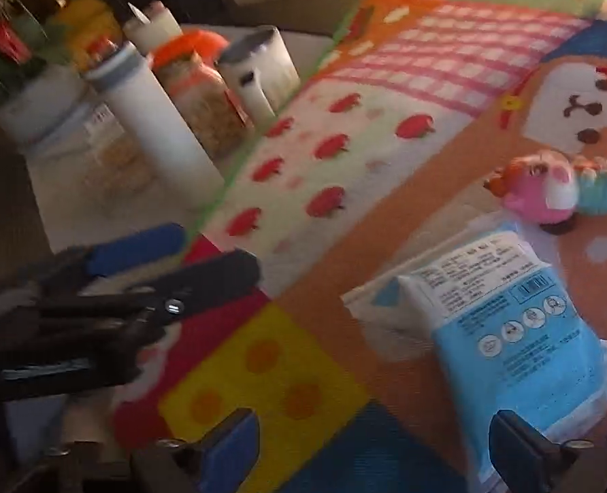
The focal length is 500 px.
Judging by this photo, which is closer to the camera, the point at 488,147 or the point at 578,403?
the point at 578,403

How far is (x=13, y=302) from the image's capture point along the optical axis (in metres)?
0.205

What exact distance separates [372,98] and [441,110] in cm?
7.2

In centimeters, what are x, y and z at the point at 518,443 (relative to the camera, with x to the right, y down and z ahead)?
(4.8, 4.4, 10.1)

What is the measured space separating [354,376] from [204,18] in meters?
2.168

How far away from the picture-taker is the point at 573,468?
0.074 metres

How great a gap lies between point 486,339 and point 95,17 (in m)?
2.102

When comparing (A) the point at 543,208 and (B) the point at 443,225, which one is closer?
(A) the point at 543,208

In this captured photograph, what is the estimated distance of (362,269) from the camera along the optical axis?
30.5 centimetres

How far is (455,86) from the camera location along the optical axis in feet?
1.291

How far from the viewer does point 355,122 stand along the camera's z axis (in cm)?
41.5

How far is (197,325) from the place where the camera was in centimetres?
33.2

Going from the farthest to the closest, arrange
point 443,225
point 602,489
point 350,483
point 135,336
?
point 443,225
point 350,483
point 135,336
point 602,489

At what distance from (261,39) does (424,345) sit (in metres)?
0.482

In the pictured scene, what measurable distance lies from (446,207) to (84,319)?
0.224 metres

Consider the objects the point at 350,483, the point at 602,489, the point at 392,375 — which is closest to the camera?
the point at 602,489

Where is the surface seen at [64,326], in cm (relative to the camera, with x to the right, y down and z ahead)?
(-8.4, 2.6, 16.3)

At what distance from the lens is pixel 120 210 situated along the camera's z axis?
0.719 metres

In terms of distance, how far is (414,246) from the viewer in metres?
0.299

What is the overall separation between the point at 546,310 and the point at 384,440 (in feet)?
0.326

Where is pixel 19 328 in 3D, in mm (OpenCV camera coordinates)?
(-109, 28, 170)

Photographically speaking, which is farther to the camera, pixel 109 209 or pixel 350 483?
pixel 109 209

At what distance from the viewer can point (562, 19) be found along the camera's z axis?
0.407 meters
